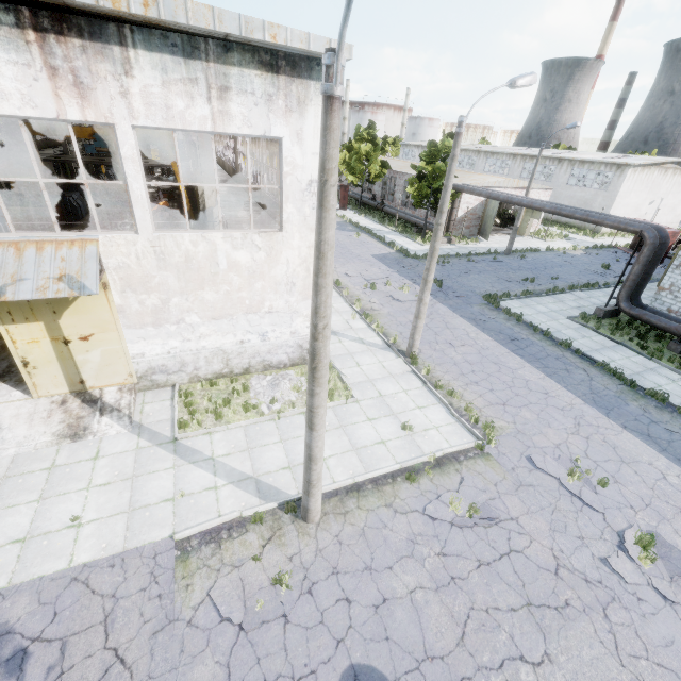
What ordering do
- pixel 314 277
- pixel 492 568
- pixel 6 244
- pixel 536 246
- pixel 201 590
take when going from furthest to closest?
pixel 536 246 → pixel 6 244 → pixel 492 568 → pixel 201 590 → pixel 314 277

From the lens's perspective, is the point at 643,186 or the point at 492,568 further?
the point at 643,186

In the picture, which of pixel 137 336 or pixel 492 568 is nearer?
pixel 492 568

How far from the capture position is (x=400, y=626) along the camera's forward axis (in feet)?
22.0

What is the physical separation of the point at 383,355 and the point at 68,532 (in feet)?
37.8

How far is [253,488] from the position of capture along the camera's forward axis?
9016mm

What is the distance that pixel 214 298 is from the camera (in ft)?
36.8

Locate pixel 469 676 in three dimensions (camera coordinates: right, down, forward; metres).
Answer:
(2.33, 6.05, 6.14)

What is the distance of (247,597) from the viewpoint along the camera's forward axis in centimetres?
692

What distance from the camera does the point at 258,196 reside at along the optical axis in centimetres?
1931

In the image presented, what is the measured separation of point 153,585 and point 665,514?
1290 centimetres

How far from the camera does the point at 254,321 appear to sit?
480 inches

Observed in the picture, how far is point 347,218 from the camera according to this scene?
1510 inches

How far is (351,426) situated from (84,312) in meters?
8.76

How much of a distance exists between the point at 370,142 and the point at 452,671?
147 feet

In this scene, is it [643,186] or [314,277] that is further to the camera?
[643,186]

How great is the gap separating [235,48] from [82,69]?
11.3ft

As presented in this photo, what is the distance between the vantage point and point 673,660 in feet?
21.5

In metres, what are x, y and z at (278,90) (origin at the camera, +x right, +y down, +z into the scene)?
(-1.66, -6.65, 9.07)

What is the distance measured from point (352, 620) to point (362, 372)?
831cm

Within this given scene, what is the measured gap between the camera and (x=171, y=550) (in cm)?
757

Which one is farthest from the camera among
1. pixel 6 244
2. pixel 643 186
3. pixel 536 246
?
pixel 643 186

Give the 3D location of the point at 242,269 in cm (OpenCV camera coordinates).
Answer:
(-321, -231, 1109)
